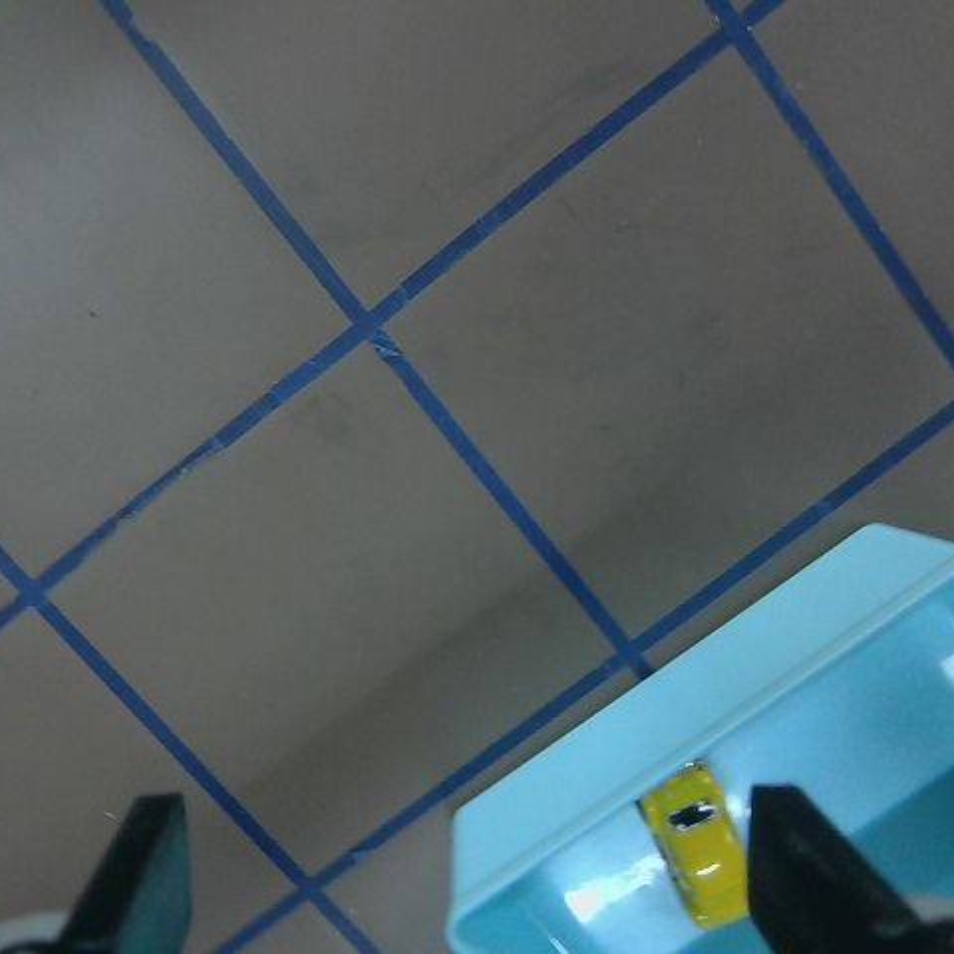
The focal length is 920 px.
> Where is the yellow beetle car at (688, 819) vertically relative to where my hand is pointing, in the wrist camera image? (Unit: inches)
Should be 6.7 in down.
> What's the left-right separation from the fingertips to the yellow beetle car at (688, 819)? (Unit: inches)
That's 5.9 in right.
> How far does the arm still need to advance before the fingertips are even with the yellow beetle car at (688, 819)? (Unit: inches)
Approx. 13.2 in.
